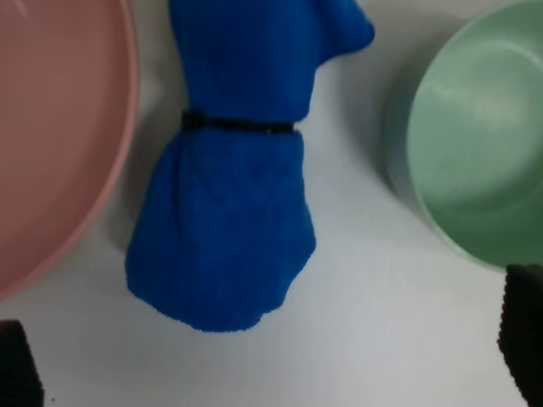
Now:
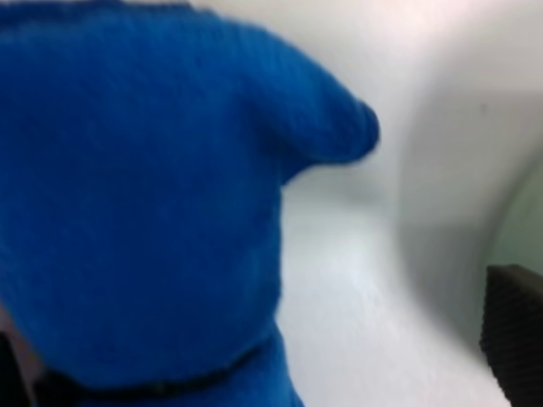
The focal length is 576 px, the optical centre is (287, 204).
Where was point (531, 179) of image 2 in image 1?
[478, 86]
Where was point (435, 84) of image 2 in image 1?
[427, 14]
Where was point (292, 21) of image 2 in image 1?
out of view
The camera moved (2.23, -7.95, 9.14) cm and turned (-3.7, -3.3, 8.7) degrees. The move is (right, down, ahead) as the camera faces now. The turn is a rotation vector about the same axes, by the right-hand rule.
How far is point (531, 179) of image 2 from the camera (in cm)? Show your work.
In image 1: (478, 86)
Lens distortion: small
With the camera's turn undone = (478, 86) rotated by (3.7, 3.3, -8.7) degrees = (495, 13)
Shift in y = 13 − 179 = -166 px
Pixels from centre = 13 − 204 = -191 px
Depth = (focal length × move down − pixels from centre × move ahead) ÷ shift = (576 × (-7.95) − (-191) × 9.14) ÷ (-166) = (-4579.2 − (-1745.74)) ÷ (-166) = -2833.46 ÷ (-166) = 17.1 cm
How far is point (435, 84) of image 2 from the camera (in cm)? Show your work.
In image 1: (427, 14)
Lens distortion: small
With the camera's turn undone = (427, 14) rotated by (3.7, 3.3, -8.7) degrees = (432, -54)
Shift in y = -54 − 84 = -138 px
Pixels from centre = -54 − 204 = -258 px
Depth = (focal length × move down − pixels from centre × move ahead) ÷ shift = (576 × (-7.95) − (-258) × 9.14) ÷ (-138) = (-4579.2 − (-2358.12)) ÷ (-138) = -2221.08 ÷ (-138) = 16.1 cm
